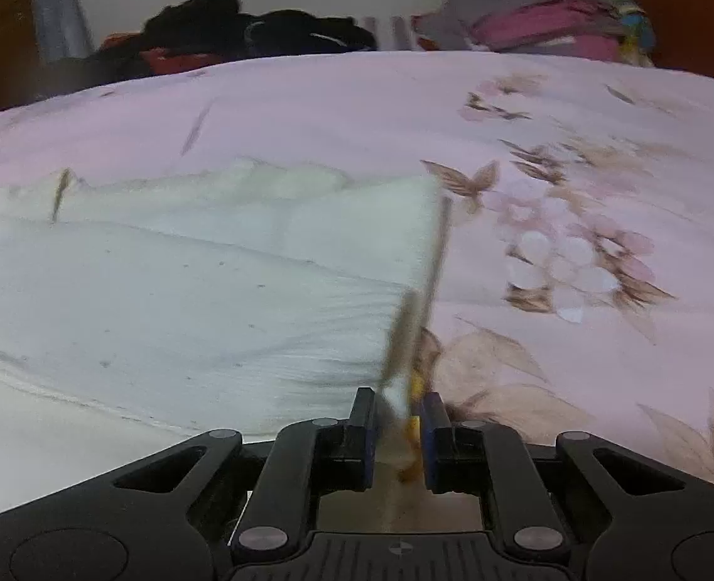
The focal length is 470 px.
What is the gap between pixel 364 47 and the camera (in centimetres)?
118.2

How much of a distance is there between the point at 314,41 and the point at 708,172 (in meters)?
1.040

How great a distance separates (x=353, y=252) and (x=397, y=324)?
71mm

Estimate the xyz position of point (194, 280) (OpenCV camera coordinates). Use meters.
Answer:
(-0.078, -0.005, 0.215)

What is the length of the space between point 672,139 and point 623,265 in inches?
7.33

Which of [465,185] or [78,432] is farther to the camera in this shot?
[465,185]

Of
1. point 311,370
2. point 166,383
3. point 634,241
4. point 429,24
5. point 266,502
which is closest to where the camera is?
point 266,502

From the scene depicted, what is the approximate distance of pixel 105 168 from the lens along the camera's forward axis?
0.307 meters

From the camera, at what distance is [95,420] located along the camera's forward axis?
0.163 meters

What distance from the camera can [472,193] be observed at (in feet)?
0.873

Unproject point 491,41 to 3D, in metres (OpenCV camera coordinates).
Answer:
(0.339, -0.655, 1.069)

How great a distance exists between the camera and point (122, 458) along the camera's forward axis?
5.95 inches

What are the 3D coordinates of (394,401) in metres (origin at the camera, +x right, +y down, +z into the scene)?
(0.011, 0.034, 0.141)

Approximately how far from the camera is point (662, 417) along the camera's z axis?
0.154 m

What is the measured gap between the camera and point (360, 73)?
0.388 m

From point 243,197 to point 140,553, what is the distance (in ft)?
0.756

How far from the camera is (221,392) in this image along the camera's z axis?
158 millimetres

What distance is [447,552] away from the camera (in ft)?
0.177

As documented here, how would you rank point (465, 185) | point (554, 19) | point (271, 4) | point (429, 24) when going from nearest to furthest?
point (465, 185) → point (554, 19) → point (429, 24) → point (271, 4)

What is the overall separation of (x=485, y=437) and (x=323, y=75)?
0.378 m

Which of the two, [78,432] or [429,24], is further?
[429,24]

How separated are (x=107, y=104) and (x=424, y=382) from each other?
42.1 cm

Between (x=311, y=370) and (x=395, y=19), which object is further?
(x=395, y=19)
